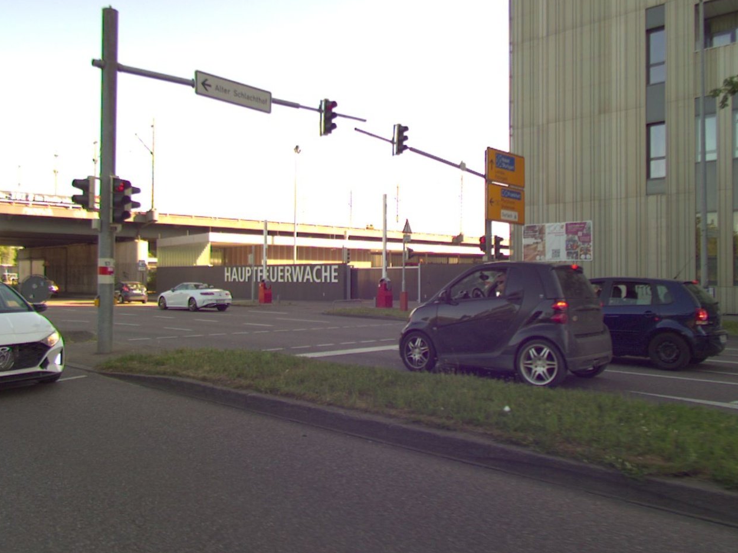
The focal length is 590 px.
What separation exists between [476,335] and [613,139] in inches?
832

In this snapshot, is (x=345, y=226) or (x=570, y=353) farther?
(x=345, y=226)

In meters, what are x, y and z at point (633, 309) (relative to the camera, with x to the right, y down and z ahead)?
(4.19, 0.50, 9.28)

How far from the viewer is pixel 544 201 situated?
90.7ft

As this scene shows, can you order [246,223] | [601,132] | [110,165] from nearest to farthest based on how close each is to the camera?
[110,165], [601,132], [246,223]

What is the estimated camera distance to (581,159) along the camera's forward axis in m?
26.4

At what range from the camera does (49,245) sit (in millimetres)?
64417

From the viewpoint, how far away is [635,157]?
81.5 ft

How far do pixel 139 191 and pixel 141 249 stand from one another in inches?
1780

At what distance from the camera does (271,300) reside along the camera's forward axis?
35236 millimetres

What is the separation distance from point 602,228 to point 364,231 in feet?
147

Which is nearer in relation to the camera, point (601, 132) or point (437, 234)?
point (601, 132)

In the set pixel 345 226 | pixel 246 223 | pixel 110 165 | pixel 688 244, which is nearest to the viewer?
pixel 110 165

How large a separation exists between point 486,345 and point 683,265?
775 inches

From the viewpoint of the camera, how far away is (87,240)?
186 ft

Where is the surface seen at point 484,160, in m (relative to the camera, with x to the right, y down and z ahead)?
(4.22, -4.13, 21.34)

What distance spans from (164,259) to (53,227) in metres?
9.26

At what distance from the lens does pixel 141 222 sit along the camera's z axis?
171 feet

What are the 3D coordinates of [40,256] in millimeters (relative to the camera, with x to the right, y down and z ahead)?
(-36667, -2157, 66084)

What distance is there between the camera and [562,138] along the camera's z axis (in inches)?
1066

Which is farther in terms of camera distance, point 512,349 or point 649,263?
point 649,263

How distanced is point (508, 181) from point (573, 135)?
7.07 m

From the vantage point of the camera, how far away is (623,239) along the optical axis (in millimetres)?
25200
